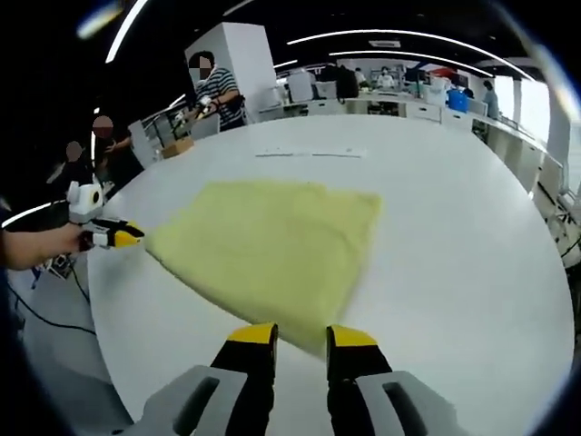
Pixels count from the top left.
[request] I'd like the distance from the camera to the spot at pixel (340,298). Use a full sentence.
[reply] Looking through the camera, the spot at pixel (340,298) is about 15.9 cm away.
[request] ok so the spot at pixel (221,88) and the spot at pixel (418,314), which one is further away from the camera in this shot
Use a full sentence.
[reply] Between the spot at pixel (221,88) and the spot at pixel (418,314), the object deeper in the scene is the spot at pixel (221,88).
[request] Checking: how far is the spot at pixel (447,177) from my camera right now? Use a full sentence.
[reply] The distance from the camera to the spot at pixel (447,177) is 26.7 cm.
